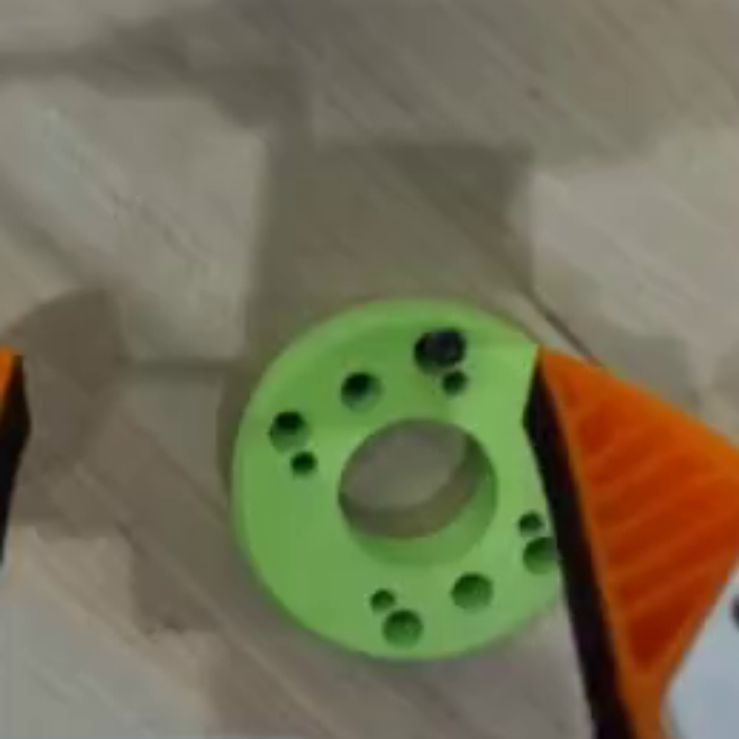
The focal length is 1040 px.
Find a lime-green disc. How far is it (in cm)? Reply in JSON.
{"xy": [410, 362], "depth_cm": 24.1}
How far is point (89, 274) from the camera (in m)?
0.254
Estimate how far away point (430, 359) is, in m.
0.243
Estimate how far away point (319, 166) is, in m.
0.249
